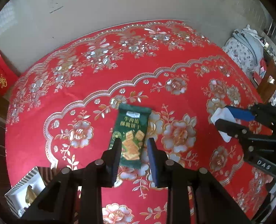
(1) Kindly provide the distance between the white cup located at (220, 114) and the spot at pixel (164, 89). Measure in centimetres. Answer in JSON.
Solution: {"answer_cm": 11.3}
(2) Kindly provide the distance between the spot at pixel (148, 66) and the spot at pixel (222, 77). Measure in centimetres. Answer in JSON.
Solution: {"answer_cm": 20.9}
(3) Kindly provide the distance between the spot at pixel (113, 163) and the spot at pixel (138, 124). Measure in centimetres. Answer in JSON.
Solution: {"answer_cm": 9.7}
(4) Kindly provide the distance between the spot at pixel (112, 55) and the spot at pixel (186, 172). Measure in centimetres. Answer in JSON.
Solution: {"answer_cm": 27.9}
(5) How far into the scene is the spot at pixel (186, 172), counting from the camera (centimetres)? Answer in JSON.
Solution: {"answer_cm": 6.6}
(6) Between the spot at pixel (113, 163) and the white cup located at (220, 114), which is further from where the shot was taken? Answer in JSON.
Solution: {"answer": "white cup located at (220, 114)"}
